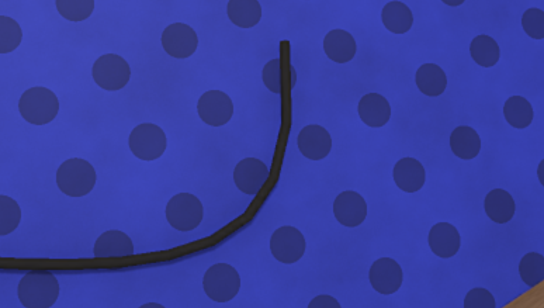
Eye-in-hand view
Query: From where the camera sits, does the spot at (543, 30) lie nearer than the spot at (282, 67)?
[A] No
[B] Yes
Result: [A] No
Query: How far away does the spot at (100, 247) sit from the point where this was shot?
[A] 132.4 cm
[B] 85.1 cm
[C] 54.7 cm
[D] 35.2 cm
Result: [D] 35.2 cm
Query: What's the depth of the spot at (107, 181) in this frame?
[A] 11.7 cm
[B] 35.9 cm
[C] 24.7 cm
[D] 17.0 cm
Result: [B] 35.9 cm
Query: Compute the depth of the spot at (224, 254) in camera coordinates.
[A] 67.9 cm
[B] 37.4 cm
Result: [B] 37.4 cm
